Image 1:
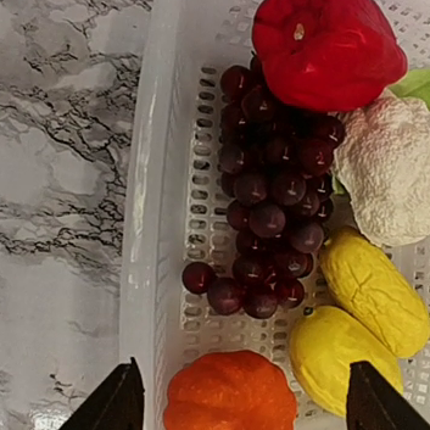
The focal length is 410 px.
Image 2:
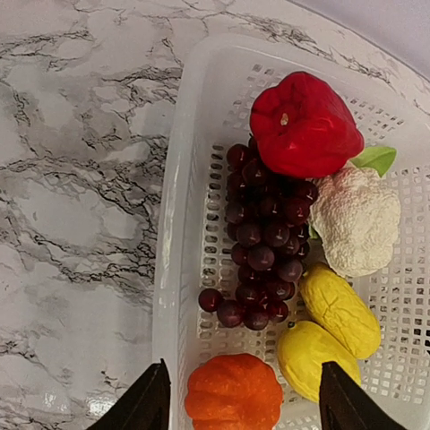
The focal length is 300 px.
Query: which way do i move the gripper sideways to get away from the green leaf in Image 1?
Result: left
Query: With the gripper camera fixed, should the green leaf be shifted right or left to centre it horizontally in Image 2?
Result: left
